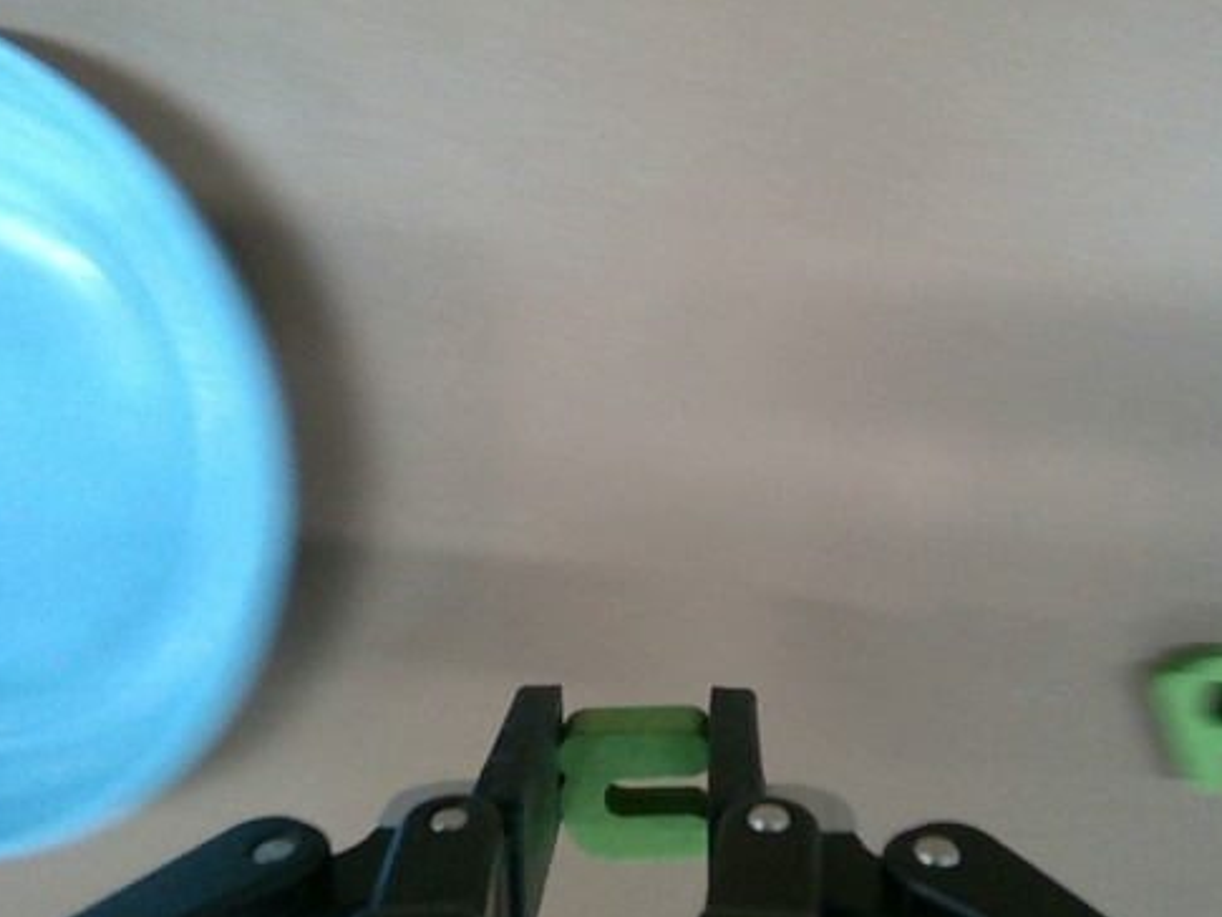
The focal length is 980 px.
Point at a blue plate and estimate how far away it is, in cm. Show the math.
Location: (89, 469)
Edges: (86, 99), (86, 830)
Apparent size = 830 - 99 = 731 px
True size ≈ 16.3 cm
Depth = focal length × true size / apparent size = 980 × 16.3 / 731 = 21.9 cm
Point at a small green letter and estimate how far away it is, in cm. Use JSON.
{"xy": [1215, 696], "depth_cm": 22.5}
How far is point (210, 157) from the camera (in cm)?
22.0
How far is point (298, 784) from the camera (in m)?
0.25
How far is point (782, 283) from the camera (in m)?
0.22
